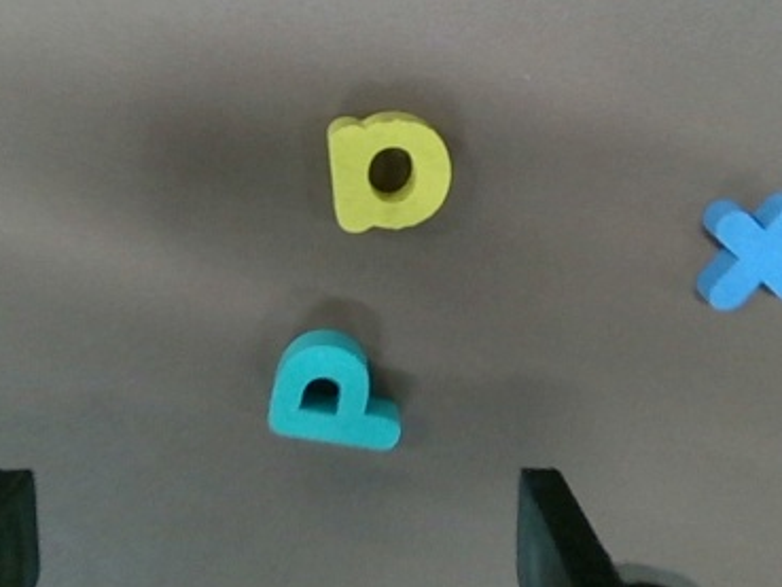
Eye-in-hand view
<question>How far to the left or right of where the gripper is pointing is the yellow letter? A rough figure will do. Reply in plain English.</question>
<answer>Looks like 0.02 metres right.</answer>
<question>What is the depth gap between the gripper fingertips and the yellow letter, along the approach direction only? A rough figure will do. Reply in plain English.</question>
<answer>0.01 metres ahead.</answer>
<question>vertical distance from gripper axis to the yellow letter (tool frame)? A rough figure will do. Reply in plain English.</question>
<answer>A correction of 0.07 metres up.</answer>
